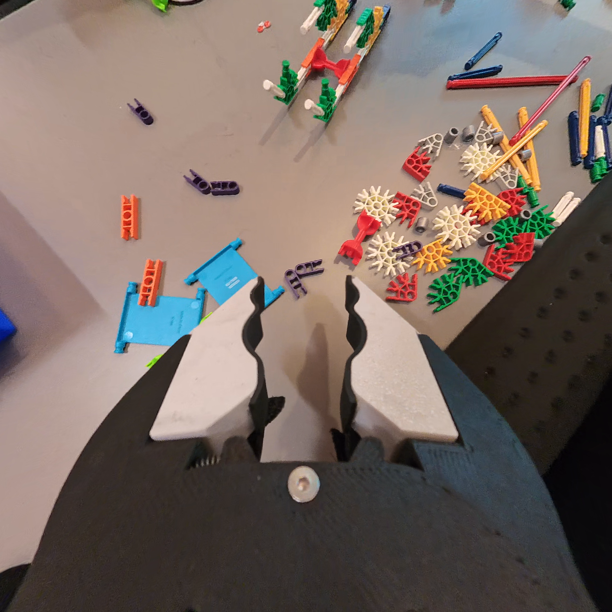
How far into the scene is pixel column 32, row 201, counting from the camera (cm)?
Looks like 21.3 centimeters.
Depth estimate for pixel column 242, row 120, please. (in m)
Depth: 0.235 meters.
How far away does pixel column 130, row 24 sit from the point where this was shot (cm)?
Estimated at 24.8 centimeters.
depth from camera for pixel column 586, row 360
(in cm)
Maybe 18.8 centimeters.
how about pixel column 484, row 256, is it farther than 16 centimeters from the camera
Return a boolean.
True
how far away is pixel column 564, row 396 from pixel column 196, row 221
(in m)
Straight line: 0.309 meters.
